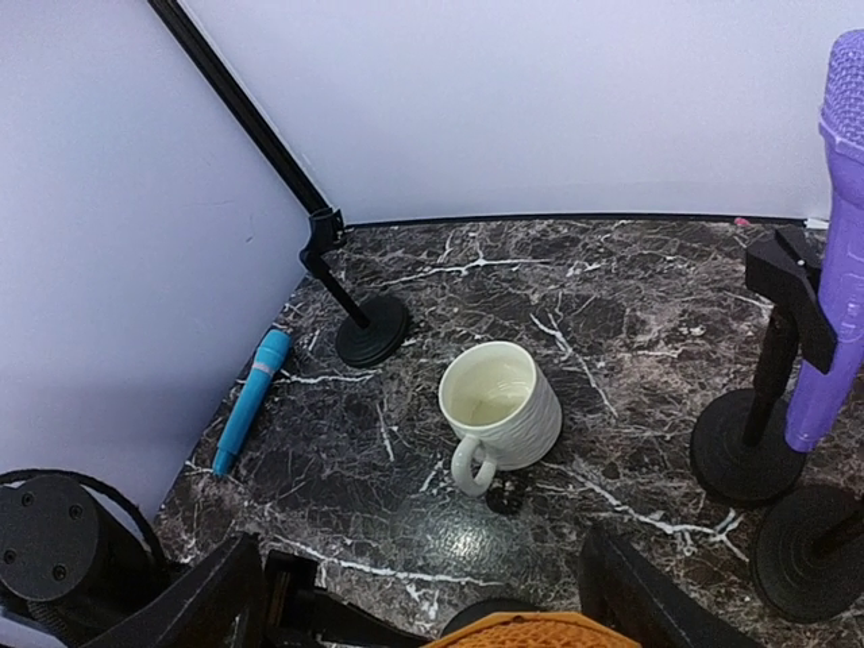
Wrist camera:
What direction should the gripper shift laterally to get closer to the stand @ [745, 466]?

right

So in this frame, is the gripper off to the left or the right of the white mug?

left

is the purple microphone within 17 cm of the gripper fingertips, measured straight-line?

No.

With the purple microphone as the destination, does the white mug travel closer to the camera or farther from the camera?

closer

Is the stand @ [745, 466] farther from or closer to the camera than the purple microphone? State which.

farther

